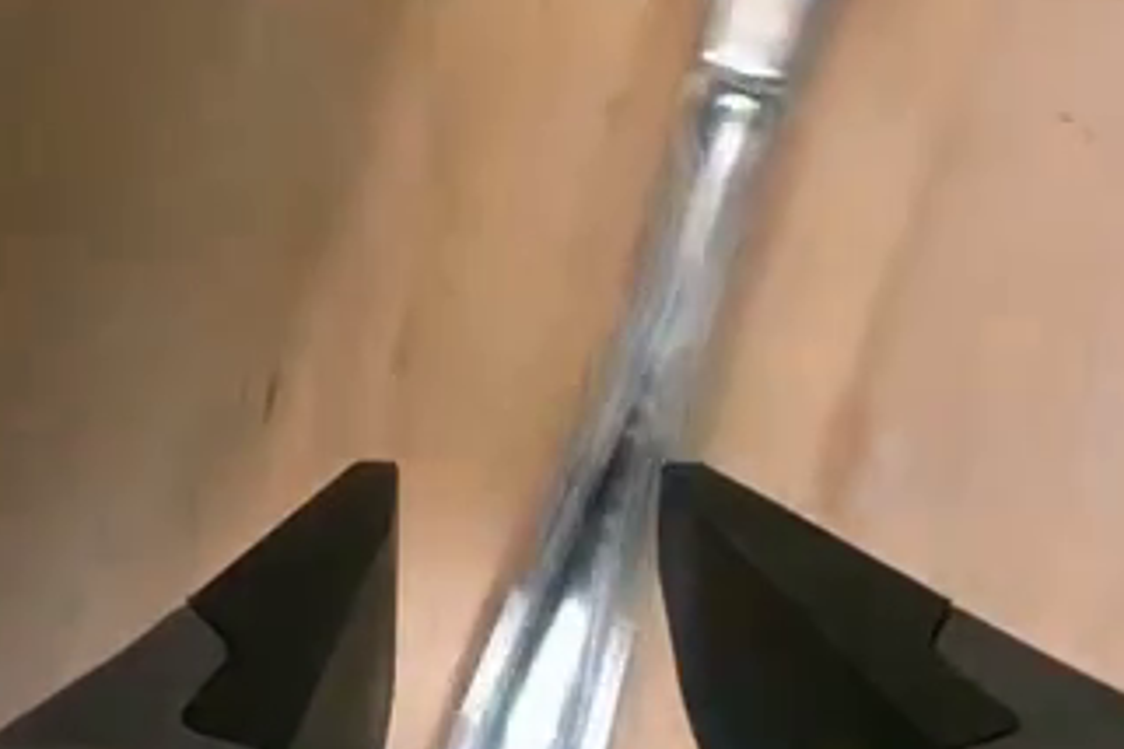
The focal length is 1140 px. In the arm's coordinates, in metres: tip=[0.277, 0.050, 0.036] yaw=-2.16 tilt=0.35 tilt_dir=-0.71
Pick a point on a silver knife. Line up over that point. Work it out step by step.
Silver knife: at (656, 344)
Spot straight below the gripper: (497, 459)
Gap right in the image ≈ 0.022 m
Gap up in the image ≈ 0.014 m
Image right, in the arm's axes = (cos(yaw), sin(yaw)) = (cos(-2.16), sin(-2.16)) = (-0.556, -0.831)
Image up, in the arm's axes = (-sin(yaw), cos(yaw)) = (0.831, -0.556)
Move = gap right · image right + gap up · image up = 0.022 · (-0.556, -0.831) + 0.014 · (0.831, -0.556) = (-0.001, -0.026) m
Goal = tip + move = (0.277, 0.050) + (-0.001, -0.026) = (0.276, 0.024) m
Length of the move = √((-0.001)² + (-0.026)²) = 0.026 m
Already lined up (within 0.02 m)? 0.026 ≥ 0.02, so no
